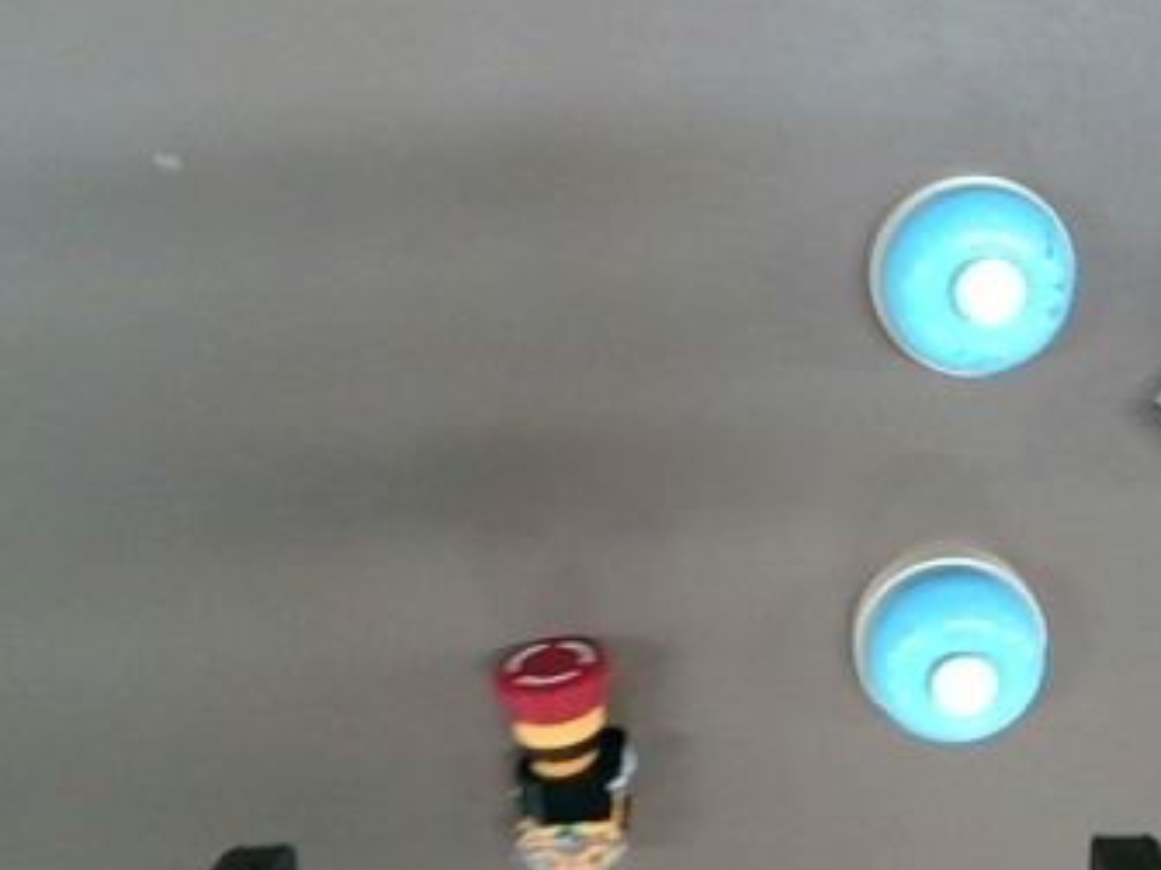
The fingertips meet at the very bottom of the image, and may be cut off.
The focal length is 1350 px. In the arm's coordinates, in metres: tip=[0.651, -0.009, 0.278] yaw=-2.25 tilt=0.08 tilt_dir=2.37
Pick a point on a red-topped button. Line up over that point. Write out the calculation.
Red-topped button: pixel (549, 681)
Going straight down, the gripper lands at: (748, 389)
Offset right in the picture ≈ -0.065 m
Offset up in the picture ≈ -0.090 m
Picture right, in the arm's axes = (cos(yaw), sin(yaw)) = (cos(-2.25), sin(-2.25)) = (-0.628, -0.778)
Picture up, in the arm's axes = (-sin(yaw), cos(yaw)) = (0.778, -0.628)
Move = offset right × picture right + offset up × picture up = -0.065 × (-0.628, -0.778) + (-0.090) × (0.778, -0.628) = (-0.029, 0.107) m
New position = tip + move = (0.651, -0.009) + (-0.029, 0.107) = (0.622, 0.098) m
Length of the move = √((-0.029)² + 0.107²) = 0.111 m
Lined up before moving (within 0.02 m)? 0.111 ≥ 0.02, so no
